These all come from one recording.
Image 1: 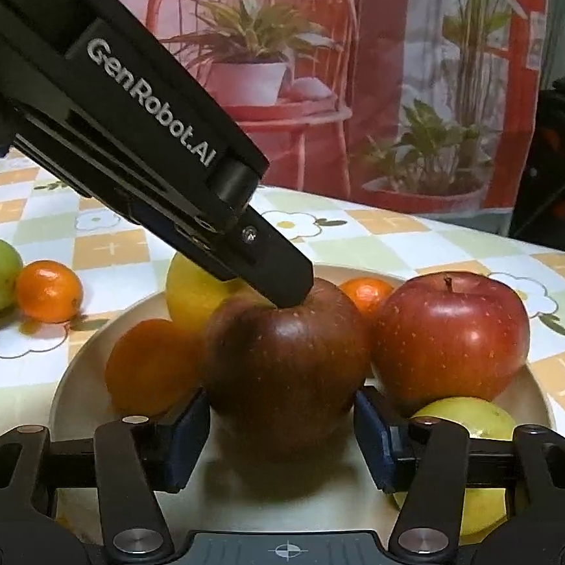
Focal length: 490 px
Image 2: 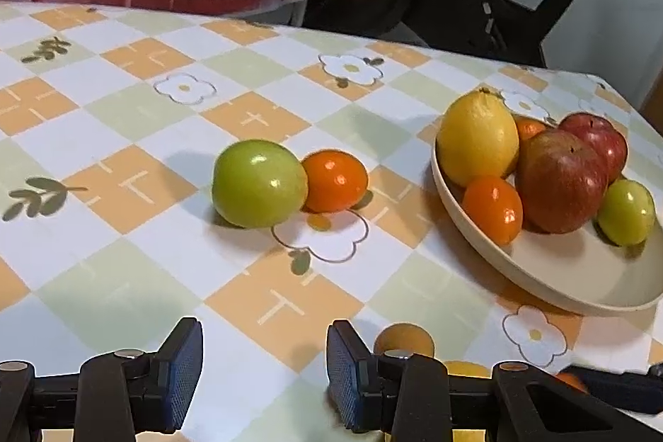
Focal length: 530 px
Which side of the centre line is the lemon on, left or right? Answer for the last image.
Right

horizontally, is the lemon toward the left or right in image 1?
Left

